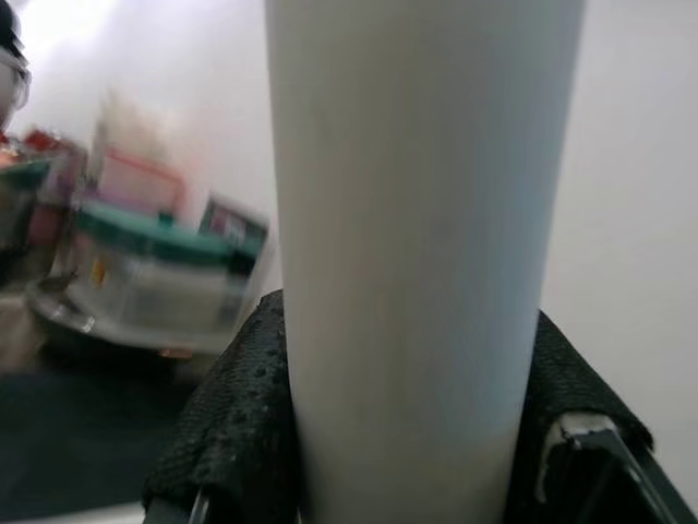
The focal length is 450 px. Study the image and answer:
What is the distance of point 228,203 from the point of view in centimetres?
91.8

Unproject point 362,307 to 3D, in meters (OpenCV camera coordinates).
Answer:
(0.001, 0.005, 0.053)

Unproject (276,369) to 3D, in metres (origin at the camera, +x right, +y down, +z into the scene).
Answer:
(-0.011, 0.015, 0.064)

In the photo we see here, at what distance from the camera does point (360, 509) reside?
60 millimetres

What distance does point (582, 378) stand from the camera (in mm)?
61

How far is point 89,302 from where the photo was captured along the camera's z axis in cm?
73.9

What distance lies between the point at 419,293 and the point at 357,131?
0.022 metres

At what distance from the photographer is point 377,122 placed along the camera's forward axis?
0.182 feet

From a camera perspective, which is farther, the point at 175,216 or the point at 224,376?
the point at 175,216

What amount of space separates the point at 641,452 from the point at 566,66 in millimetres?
50

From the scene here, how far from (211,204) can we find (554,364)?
3.126ft

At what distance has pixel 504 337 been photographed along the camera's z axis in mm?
55

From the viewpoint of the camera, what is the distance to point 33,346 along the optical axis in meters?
0.798

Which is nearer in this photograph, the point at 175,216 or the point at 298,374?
the point at 298,374

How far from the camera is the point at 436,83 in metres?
0.054

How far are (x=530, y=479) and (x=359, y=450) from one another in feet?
0.078

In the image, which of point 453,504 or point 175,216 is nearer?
point 453,504

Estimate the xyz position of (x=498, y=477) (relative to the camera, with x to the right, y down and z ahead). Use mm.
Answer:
(20, 30, 61)

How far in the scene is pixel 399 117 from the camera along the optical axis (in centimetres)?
5.5
